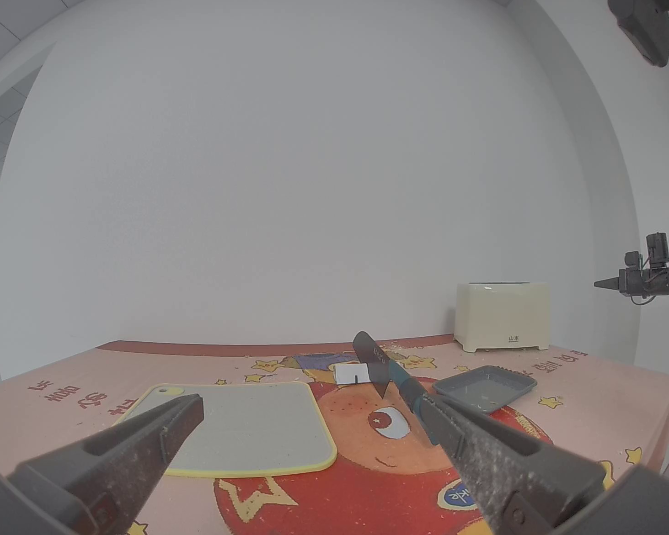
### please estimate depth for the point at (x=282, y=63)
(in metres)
0.659 metres.

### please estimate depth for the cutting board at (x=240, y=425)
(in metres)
0.230 metres.

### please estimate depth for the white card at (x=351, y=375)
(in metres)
0.373 metres.

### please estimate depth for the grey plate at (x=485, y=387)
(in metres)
0.322 metres.

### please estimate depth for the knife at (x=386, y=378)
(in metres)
0.308 metres.

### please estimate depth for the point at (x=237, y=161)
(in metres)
0.617 metres.

